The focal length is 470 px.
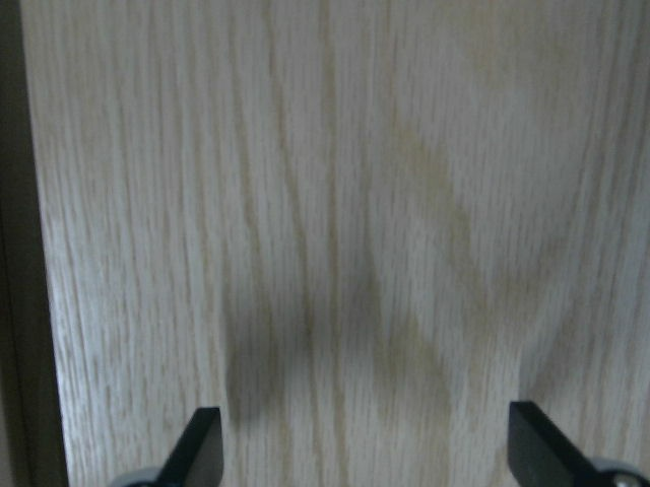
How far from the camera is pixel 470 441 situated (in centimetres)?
15.7

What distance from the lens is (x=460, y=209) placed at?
14.5 centimetres

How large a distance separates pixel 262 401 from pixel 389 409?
4.1cm

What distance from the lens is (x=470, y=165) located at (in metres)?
0.143

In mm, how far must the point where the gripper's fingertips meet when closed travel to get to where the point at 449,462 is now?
33

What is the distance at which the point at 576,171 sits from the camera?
145 millimetres

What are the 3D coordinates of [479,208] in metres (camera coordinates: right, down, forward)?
(0.047, -0.011, 0.145)

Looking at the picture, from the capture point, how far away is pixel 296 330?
14.9 cm

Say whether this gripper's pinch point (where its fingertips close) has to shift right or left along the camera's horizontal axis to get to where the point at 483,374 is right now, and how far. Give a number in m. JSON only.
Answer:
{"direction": "right", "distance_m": 0.039}

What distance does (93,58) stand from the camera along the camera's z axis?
0.440 feet

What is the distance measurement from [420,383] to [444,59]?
0.101 meters

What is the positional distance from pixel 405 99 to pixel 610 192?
0.231ft

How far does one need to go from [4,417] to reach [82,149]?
3.57 inches

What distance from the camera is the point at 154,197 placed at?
14.1cm

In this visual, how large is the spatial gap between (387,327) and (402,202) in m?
0.040

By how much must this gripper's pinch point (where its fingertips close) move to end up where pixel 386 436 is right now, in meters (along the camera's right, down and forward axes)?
(0.008, 0.006, -0.005)

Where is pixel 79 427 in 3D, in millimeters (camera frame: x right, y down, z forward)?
(-80, 59, 152)

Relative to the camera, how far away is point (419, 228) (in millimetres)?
145

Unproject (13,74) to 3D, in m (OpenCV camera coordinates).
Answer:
(-0.090, -0.049, 0.135)

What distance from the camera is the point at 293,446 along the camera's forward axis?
155 mm
